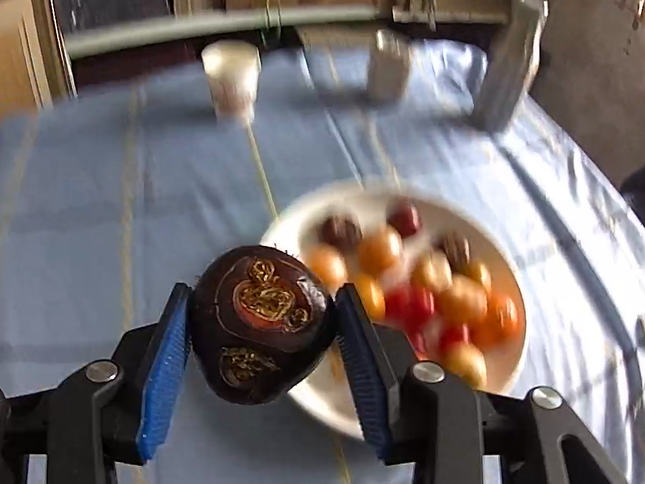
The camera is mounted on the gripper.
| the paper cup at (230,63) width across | 64 mm |
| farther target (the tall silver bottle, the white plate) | the tall silver bottle |
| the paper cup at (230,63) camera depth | 523 mm |
